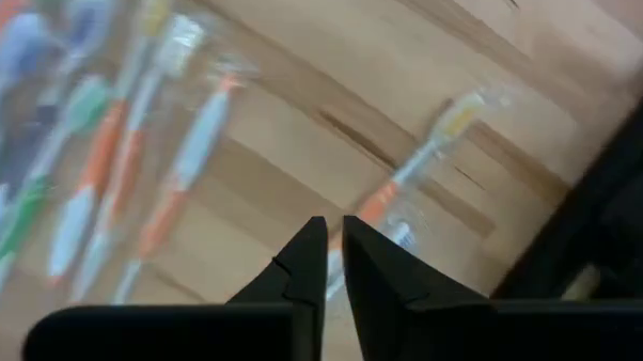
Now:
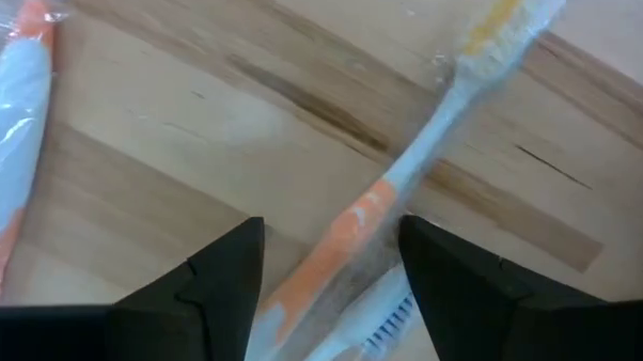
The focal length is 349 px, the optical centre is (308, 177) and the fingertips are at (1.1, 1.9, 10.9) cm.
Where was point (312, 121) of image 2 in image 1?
[357, 147]
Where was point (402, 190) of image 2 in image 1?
[400, 187]
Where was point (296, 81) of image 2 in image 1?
[354, 128]
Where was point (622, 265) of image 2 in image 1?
[504, 236]
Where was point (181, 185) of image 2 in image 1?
[284, 172]
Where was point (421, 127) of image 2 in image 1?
[412, 157]
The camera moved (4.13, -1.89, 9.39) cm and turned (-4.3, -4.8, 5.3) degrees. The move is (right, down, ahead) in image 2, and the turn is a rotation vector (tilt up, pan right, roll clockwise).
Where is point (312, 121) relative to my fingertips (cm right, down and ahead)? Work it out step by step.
In image 1: (357, 147)
Lens distortion: small
Corrected for the turn = (357, 147) rotated by (4.3, 4.8, -5.3) degrees = (384, 114)
Shift in x = 384 − 312 = 72 px
Pixels from centre = 384 − 308 = 76 px
Depth = (focal length × move right − pixels from centre × move ahead) ÷ shift = (349 × 4.13 − 76 × 9.39) ÷ 72 = (1441.37 − 713.64) ÷ 72 = 727.73 ÷ 72 = 10.1 cm
Right of the camera = (x − centre x) × depth ÷ focal length = (312 − 308) × 10.1 ÷ 349 = 0.1 cm
Down from the camera = (y − centre y) × depth ÷ focal length = (121 − 177) × 10.1 ÷ 349 = -1.6 cm
From the fingertips = (right, down, depth) − fingertips = (0.1, -1.6, 10.1) − (1.1, 1.9, 10.9) = (-1.0, -3.5, -0.8) cm
Between the fingers? no
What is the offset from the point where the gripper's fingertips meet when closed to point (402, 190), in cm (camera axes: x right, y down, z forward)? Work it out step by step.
In image 1: (400, 187)
Lens distortion: small
Corrected for the turn = (400, 187) rotated by (4.3, 4.8, -5.3) degrees = (432, 151)
Shift in y = 151 − 190 = -39 px
Pixels from centre = 151 − 177 = -26 px
Depth = (focal length × move down − pixels from centre × move ahead) ÷ shift = (349 × (-1.89) − (-26) × 9.39) ÷ (-39) = (-659.61 − (-244.14)) ÷ (-39) = -415.47 ÷ (-39) = 10.7 cm
Right of the camera = (x − centre x) × depth ÷ focal length = (402 − 308) × 10.7 ÷ 349 = 2.9 cm
Down from the camera = (y − centre y) × depth ÷ focal length = (190 − 177) × 10.7 ÷ 349 = 0.4 cm
From the fingertips = (right, down, depth) − fingertips = (2.9, 0.4, 10.7) − (1.1, 1.9, 10.9) = (1.8, -1.5, -0.2) cm
Between the fingers? maybe
